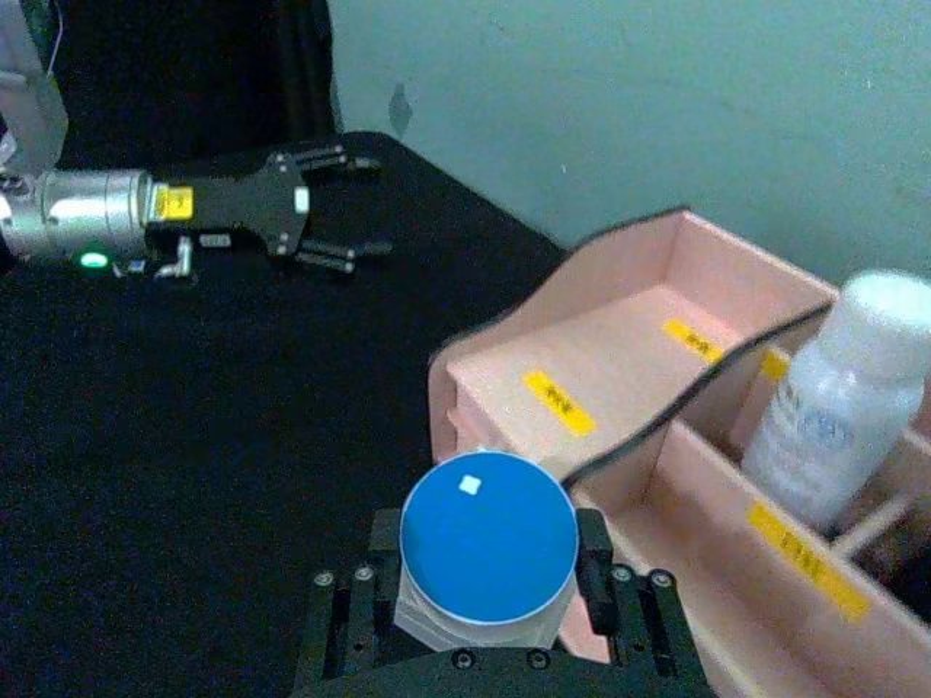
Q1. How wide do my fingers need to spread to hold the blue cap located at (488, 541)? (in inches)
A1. 1.8 inches

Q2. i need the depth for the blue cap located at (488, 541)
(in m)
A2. 0.151 meters

